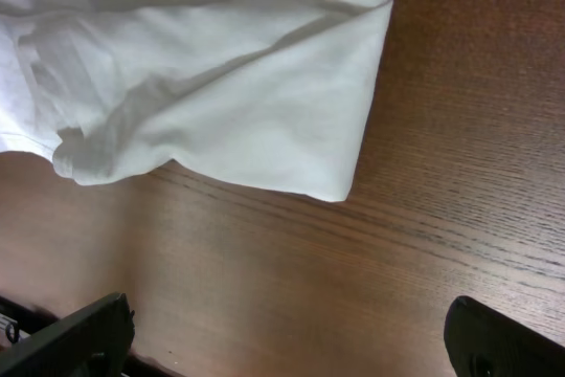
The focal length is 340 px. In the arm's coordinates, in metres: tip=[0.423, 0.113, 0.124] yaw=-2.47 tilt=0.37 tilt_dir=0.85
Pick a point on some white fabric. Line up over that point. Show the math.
White fabric: pixel (114, 85)
Spot straight below the gripper: (369, 147)
Offset right in the picture ≈ -0.172 m
Offset up in the picture ≈ 0.028 m
Picture right, in the arm's axes = (cos(yaw), sin(yaw)) = (cos(-2.47), sin(-2.47)) = (-0.783, -0.622)
Picture up, in the arm's axes = (-sin(yaw), cos(yaw)) = (0.622, -0.783)
Move = offset right × picture right + offset up × picture up = -0.172 × (-0.783, -0.622) + 0.028 × (0.622, -0.783) = (0.152, 0.085) m
Target = tip + move = (0.423, 0.113) + (0.152, 0.085) = (0.575, 0.198) m
Length of the move = √(0.152² + 0.085²) = 0.174 m
Lined up before moving (within 0.02 m)? 0.174 ≥ 0.02, so no
